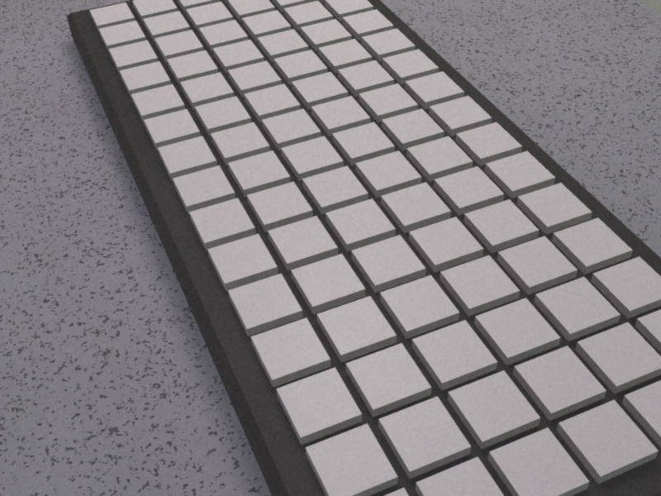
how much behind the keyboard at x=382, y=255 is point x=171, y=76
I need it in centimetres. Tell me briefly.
Just about 8.4cm.
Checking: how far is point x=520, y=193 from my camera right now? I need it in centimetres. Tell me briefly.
That's 26.6cm.
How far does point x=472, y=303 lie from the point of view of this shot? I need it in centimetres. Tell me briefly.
Maybe 22.8cm.
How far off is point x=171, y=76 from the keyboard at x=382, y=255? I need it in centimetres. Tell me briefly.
Approximately 13.3cm.
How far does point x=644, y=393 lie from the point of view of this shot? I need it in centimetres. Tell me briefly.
Approximately 20.4cm.
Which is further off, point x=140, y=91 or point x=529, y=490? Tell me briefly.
Point x=140, y=91.
